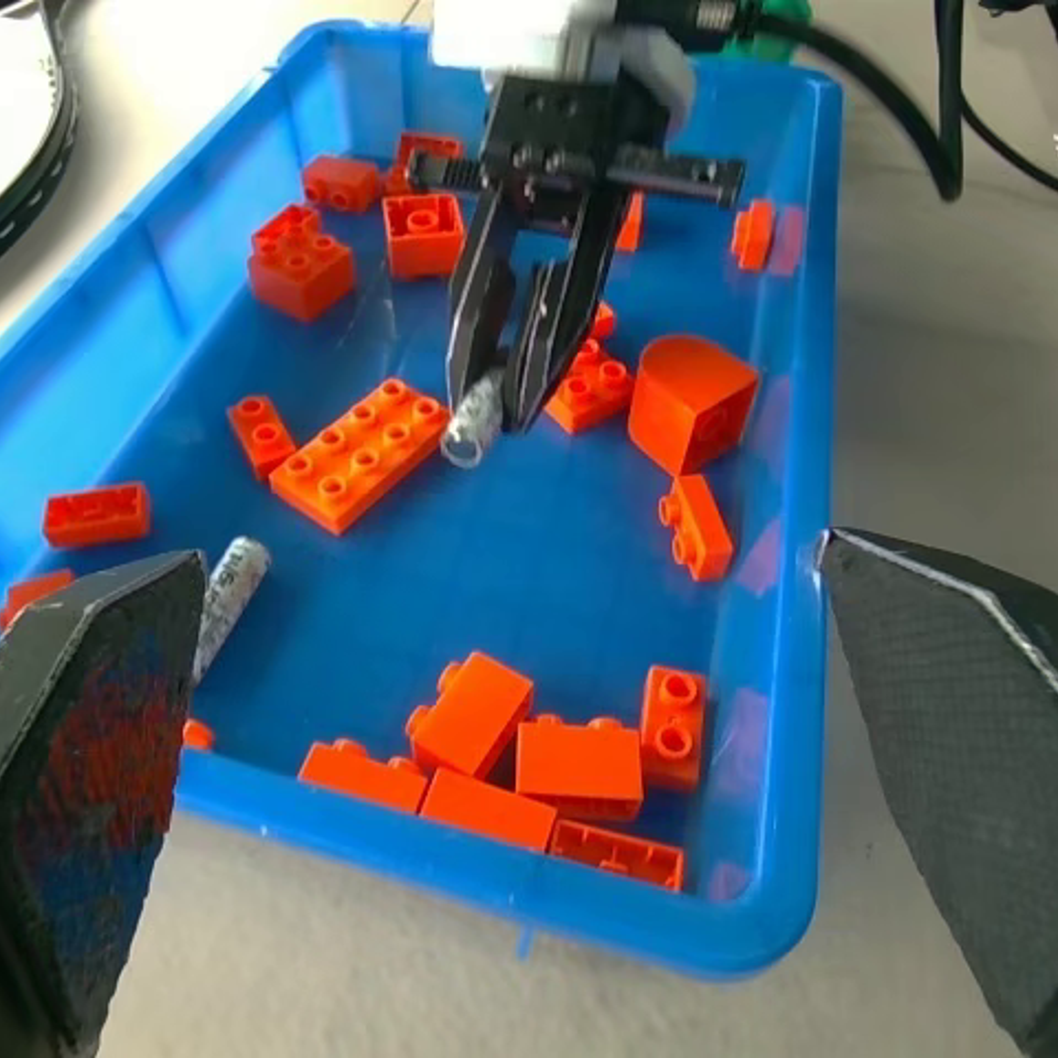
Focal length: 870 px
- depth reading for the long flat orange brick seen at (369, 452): 27.3 cm
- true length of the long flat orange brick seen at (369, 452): 5.7 cm
